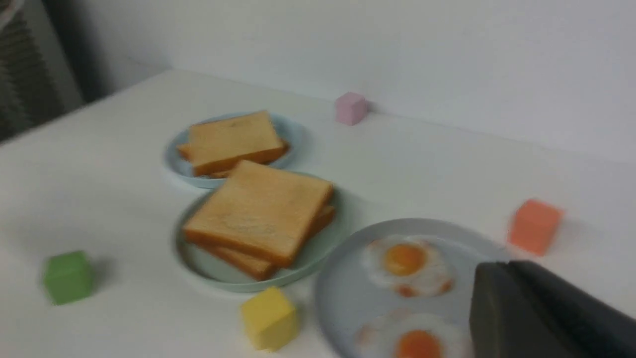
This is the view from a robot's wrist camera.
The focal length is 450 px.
What's the as-the-crow-flies distance from the surface at (x=74, y=264) to the surface at (x=607, y=278)? A rough figure will do. Spell it out.
Answer: fifty centimetres
How far is it from the surface at (x=213, y=183) over to the surface at (x=591, y=150)? A rough figure will do. Spell it out.
Answer: forty-seven centimetres
Check whether the surface at (x=607, y=278) lies at a greater depth than the surface at (x=591, y=150).
Answer: no
